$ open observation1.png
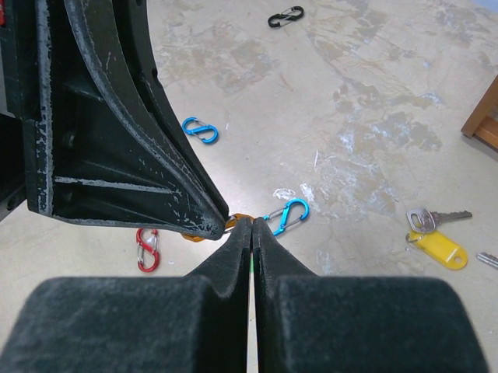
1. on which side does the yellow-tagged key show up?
Right
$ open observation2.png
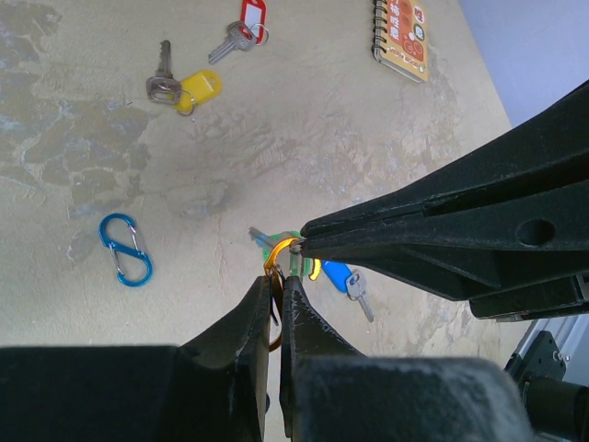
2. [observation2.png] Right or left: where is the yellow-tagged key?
Left
